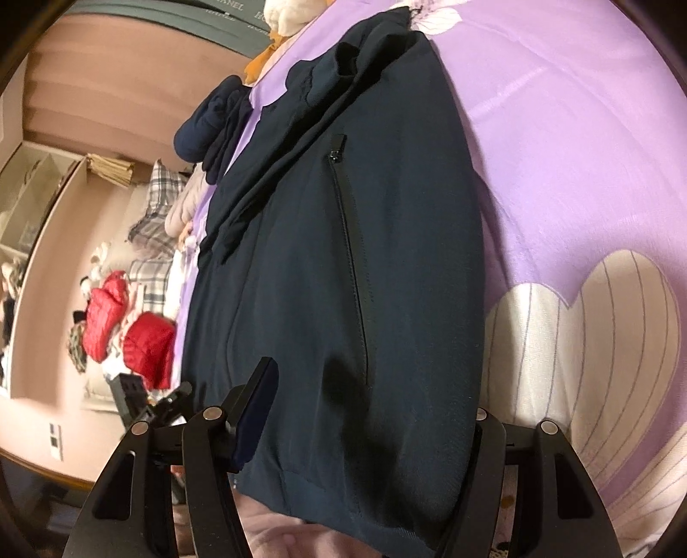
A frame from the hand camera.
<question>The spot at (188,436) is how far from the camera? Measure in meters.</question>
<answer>0.061 meters</answer>
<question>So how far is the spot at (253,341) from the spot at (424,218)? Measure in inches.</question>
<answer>6.6 inches</answer>
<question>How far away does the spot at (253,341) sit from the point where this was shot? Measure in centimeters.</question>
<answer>21.0 centimeters</answer>
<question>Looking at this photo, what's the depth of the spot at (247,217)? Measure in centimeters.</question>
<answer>33.0 centimeters</answer>
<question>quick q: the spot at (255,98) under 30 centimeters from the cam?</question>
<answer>no</answer>
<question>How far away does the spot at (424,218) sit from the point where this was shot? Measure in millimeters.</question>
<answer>112 millimeters</answer>
